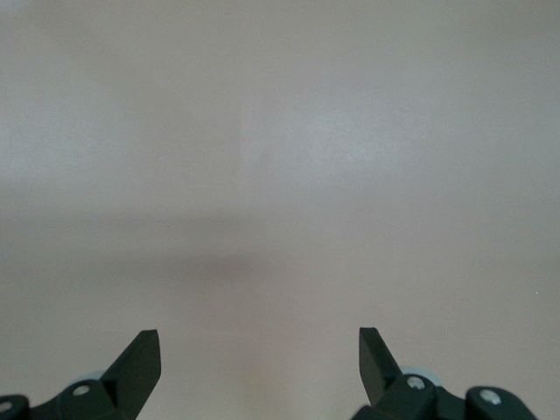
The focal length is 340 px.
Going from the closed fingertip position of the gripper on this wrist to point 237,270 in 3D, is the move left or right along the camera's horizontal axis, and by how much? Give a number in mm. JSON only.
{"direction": "left", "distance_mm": 73}

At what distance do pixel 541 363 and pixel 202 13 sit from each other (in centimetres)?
91.3

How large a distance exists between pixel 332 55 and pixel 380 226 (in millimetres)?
314

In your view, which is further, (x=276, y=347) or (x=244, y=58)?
(x=276, y=347)

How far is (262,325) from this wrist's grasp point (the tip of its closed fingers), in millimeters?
514

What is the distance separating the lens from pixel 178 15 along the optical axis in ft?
1.889

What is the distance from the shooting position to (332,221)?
2.047ft

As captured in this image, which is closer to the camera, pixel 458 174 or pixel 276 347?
pixel 458 174

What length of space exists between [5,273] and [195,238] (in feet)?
1.216

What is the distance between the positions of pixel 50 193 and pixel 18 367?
35.6 centimetres

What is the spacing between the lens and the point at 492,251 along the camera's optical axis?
0.631m

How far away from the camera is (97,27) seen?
1.899 feet

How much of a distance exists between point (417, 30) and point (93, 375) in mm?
884

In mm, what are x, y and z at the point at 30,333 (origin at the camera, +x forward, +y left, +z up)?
(652, 490, -238)

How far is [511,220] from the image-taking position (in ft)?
2.043

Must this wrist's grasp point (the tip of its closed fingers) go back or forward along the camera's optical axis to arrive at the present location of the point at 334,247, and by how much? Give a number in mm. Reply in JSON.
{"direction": "forward", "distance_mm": 467}

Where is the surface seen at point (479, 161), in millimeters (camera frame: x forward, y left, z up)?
(609, -358, 90)

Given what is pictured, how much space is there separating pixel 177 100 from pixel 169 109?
2.2cm

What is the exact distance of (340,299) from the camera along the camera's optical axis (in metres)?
0.644

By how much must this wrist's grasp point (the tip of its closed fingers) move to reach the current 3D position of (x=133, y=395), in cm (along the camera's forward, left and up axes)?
(-4.0, 4.4, -0.9)

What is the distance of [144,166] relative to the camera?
0.611 meters

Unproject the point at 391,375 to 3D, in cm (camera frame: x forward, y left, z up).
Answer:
(11.3, -3.7, -5.5)

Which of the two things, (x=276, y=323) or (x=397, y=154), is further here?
(x=276, y=323)

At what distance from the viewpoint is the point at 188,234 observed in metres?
0.627

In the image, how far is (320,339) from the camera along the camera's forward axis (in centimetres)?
65.5
